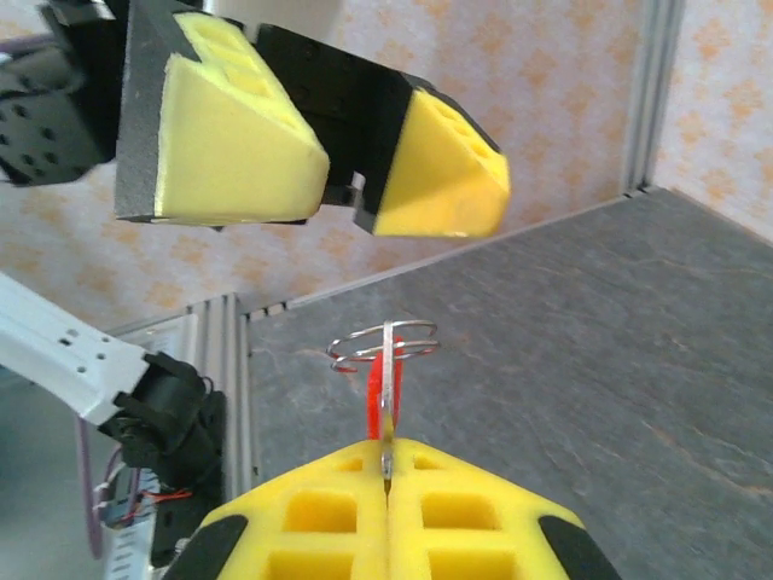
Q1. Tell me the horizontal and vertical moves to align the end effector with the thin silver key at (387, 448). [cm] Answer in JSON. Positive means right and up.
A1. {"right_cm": -0.1, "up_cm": 1.0}

